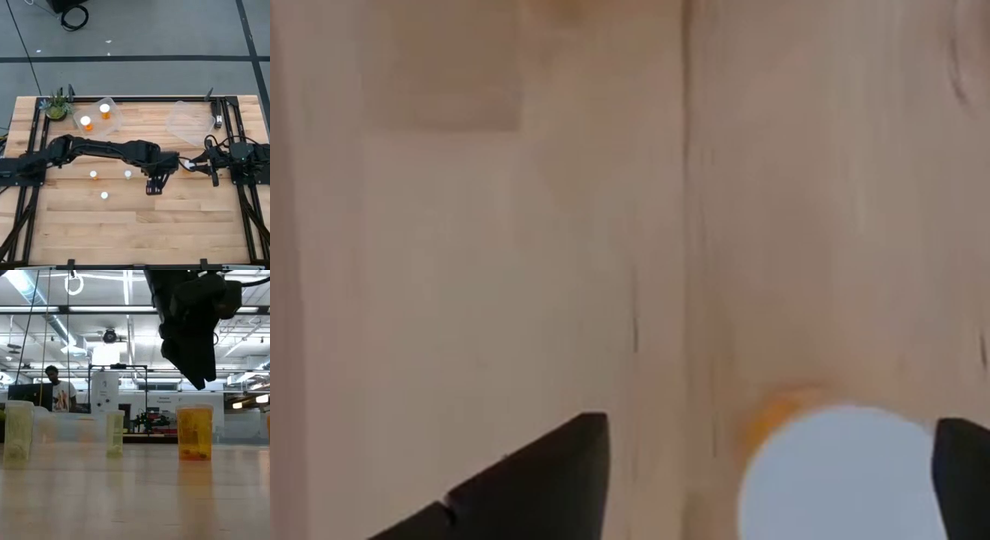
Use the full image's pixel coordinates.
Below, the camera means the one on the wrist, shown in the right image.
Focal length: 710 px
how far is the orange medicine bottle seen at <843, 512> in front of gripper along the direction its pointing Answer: 1.9 centimeters
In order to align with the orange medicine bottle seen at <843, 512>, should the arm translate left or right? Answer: right
